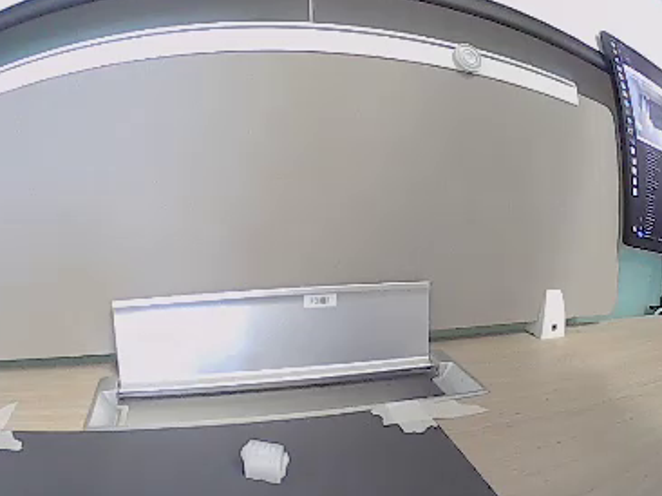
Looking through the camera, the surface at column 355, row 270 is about 50.7 cm away.
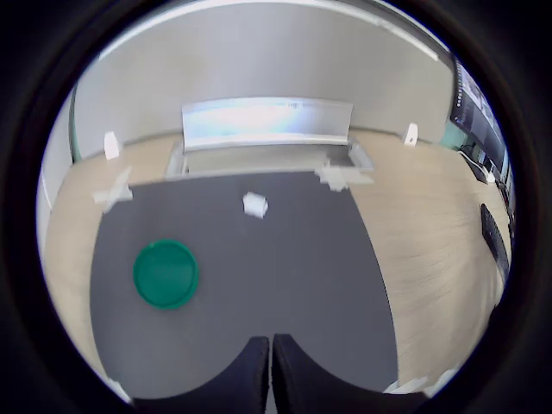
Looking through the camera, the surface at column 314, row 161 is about 39.8 cm away.
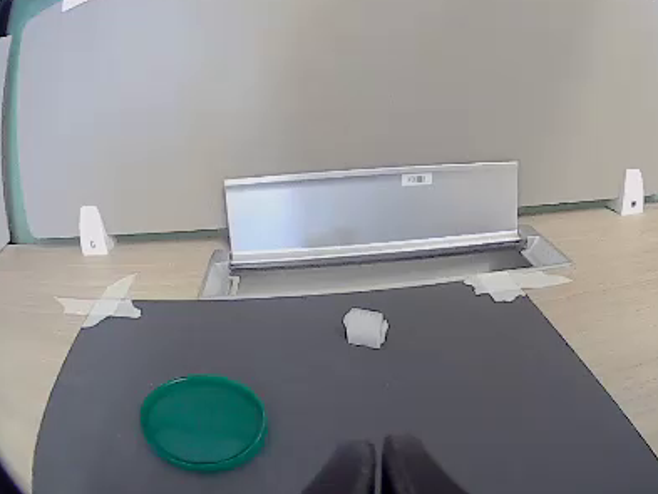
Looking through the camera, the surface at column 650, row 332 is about 28.2 cm away.
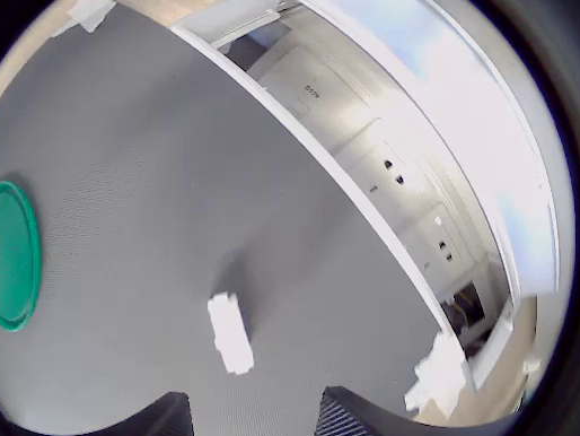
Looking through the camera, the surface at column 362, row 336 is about 13.9 cm away.
